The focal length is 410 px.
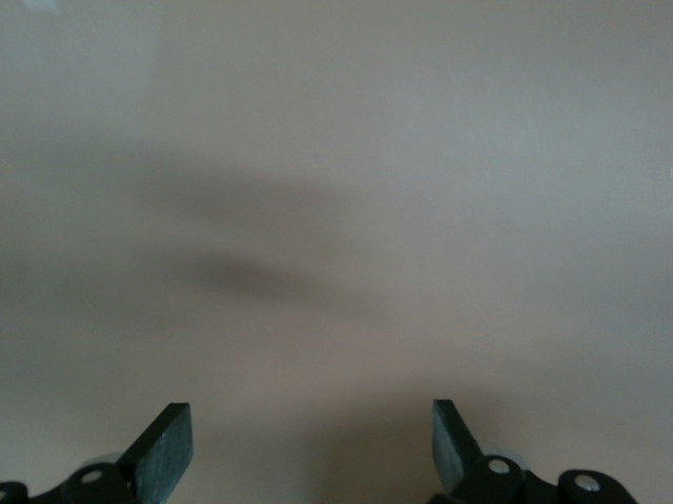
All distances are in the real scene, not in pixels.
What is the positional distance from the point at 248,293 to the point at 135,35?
219mm

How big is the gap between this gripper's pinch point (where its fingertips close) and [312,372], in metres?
0.211

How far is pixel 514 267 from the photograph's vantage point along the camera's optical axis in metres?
0.346

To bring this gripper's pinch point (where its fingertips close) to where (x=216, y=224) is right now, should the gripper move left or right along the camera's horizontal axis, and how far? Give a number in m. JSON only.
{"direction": "left", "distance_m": 0.093}

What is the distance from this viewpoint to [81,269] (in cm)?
34.9

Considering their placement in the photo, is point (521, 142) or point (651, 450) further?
point (651, 450)

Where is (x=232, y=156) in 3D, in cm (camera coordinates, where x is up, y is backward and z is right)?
(8.0, -32.7, -8.6)

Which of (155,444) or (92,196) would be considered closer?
(155,444)

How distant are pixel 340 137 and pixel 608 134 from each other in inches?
8.40

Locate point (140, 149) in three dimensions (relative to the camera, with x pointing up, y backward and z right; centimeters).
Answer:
(8.6, -32.6, -16.0)

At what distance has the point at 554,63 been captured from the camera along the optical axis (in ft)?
1.016

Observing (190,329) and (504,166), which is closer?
(504,166)

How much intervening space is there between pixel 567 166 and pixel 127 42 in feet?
1.173

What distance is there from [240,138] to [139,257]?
135mm

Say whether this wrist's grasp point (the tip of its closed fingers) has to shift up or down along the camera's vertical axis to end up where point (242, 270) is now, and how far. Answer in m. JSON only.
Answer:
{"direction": "up", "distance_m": 0.050}

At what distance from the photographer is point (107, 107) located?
1.044ft

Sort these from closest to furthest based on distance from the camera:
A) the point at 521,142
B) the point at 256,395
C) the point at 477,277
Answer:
the point at 521,142 < the point at 477,277 < the point at 256,395

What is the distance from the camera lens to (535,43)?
30.6 cm

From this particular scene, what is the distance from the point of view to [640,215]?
33.6 cm

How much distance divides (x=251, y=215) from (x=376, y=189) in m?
0.105

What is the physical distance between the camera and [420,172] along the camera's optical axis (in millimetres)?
329

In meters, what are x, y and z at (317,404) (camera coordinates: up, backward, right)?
(-0.138, -0.378, -0.021)

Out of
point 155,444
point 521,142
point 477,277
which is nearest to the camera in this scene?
point 155,444

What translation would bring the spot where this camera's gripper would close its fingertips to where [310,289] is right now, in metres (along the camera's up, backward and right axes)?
(0.034, -0.188, -0.015)

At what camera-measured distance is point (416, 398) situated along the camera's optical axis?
0.376m

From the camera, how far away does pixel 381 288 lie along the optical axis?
35.1 centimetres

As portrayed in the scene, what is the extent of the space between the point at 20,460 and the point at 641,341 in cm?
59.4
